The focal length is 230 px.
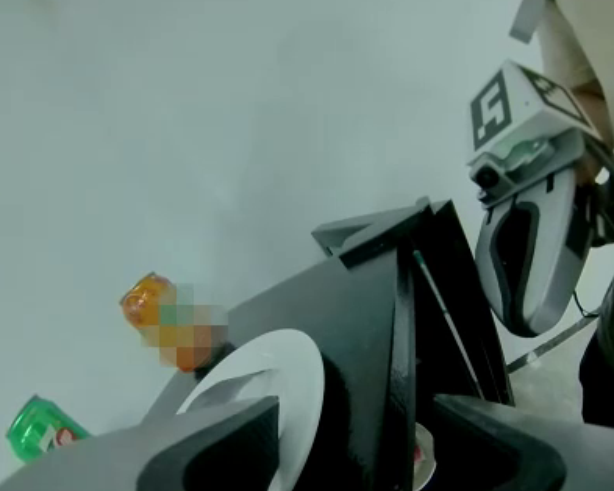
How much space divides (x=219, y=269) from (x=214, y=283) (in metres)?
0.04

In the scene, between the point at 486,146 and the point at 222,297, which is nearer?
the point at 486,146

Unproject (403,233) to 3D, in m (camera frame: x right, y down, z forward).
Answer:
(0.090, -0.013, 0.210)

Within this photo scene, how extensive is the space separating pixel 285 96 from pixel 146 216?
0.45 metres

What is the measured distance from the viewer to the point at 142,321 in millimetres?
222

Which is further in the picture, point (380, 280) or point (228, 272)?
point (228, 272)

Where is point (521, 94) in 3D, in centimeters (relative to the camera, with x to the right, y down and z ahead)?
(12.9, -10.6, 10.5)

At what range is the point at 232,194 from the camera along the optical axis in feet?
1.97

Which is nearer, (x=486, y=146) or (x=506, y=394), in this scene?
(x=486, y=146)

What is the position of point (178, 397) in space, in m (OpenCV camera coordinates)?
(-0.138, 0.147, 0.202)

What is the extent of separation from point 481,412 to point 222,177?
0.64 meters

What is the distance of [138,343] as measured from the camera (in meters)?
0.48

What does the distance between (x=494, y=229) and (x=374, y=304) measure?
0.12 metres

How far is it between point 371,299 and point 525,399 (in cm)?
113.8

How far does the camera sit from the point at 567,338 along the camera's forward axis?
0.63 metres

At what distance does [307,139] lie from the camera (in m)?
0.56

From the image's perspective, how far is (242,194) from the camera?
601 mm

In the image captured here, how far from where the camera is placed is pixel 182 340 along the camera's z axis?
23.2 centimetres

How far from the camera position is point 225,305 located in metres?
0.68

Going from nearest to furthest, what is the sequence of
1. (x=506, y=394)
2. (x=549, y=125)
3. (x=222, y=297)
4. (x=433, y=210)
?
(x=549, y=125) → (x=433, y=210) → (x=506, y=394) → (x=222, y=297)

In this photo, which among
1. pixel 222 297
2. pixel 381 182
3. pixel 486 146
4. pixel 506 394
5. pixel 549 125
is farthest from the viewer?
pixel 222 297

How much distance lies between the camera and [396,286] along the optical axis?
13.6 centimetres

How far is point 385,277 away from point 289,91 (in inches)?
21.55
